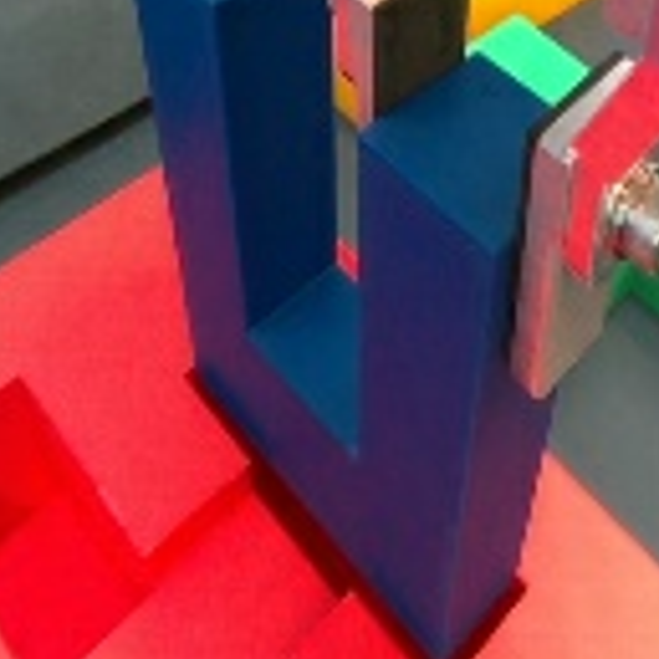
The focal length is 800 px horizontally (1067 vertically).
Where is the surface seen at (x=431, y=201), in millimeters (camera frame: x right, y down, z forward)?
(17, -15, 131)

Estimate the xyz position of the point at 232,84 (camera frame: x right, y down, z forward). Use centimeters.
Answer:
(-1.9, -3.8, 17.3)

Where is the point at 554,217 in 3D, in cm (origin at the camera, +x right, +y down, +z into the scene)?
(3.2, -1.2, 11.4)

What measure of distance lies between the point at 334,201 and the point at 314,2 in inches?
1.70

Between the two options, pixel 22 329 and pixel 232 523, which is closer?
pixel 232 523

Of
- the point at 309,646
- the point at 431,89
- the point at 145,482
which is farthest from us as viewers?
the point at 145,482

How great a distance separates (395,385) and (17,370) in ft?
0.417

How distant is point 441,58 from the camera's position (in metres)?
0.149

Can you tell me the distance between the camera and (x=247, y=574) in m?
0.214

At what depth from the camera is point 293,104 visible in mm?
188

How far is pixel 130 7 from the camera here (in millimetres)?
385

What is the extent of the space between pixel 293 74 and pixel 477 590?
98 millimetres

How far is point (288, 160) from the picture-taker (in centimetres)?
19.4

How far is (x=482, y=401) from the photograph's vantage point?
0.144 meters

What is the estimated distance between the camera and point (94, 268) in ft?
0.853

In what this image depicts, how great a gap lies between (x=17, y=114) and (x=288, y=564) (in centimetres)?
21.7

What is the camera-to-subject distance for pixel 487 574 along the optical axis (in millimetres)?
186

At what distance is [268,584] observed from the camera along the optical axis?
0.697 ft

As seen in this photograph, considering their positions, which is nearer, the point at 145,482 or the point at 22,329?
the point at 145,482

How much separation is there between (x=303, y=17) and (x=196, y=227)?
50 mm

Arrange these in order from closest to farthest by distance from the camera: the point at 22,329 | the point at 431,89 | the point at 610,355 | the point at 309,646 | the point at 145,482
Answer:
the point at 431,89 < the point at 309,646 < the point at 145,482 < the point at 22,329 < the point at 610,355

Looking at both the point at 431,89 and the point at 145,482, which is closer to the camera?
the point at 431,89

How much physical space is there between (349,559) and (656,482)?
136 millimetres
